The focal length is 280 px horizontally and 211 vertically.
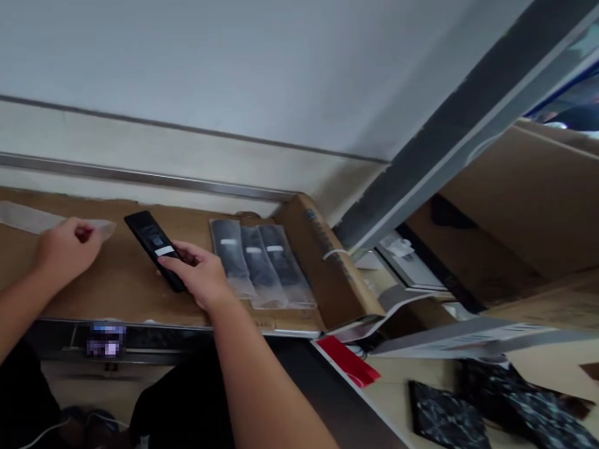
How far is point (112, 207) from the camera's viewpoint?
0.476m

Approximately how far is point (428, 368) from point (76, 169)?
1701mm

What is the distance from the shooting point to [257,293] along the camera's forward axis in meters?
0.414

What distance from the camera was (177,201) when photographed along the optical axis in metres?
0.546

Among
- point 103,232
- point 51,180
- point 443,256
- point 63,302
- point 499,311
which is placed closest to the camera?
point 63,302

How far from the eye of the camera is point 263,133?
49.8 cm

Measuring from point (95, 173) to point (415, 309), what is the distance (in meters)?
1.375

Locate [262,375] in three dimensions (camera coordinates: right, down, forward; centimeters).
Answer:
(-3.0, 20.4, 27.3)

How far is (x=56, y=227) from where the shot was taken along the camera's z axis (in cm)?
27.5

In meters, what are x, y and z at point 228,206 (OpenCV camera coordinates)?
(-0.144, -0.055, 0.607)

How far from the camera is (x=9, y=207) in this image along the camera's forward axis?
0.315 meters

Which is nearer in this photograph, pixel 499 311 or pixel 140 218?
pixel 140 218

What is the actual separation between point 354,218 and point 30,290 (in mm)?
491

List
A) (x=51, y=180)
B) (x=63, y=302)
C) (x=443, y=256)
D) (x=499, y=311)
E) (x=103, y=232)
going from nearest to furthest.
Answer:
(x=63, y=302) < (x=103, y=232) < (x=51, y=180) < (x=499, y=311) < (x=443, y=256)

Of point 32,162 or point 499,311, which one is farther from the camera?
point 499,311

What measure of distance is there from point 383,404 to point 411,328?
41.0cm

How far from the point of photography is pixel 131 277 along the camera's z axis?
1.177 ft

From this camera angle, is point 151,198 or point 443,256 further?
point 443,256

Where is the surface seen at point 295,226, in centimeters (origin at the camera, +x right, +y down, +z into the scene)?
(-0.9, 0.6, 56.6)

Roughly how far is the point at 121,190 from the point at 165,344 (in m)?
0.460

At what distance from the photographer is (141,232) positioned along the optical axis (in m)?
0.348

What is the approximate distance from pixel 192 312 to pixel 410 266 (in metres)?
0.428

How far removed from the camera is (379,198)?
49.9 cm
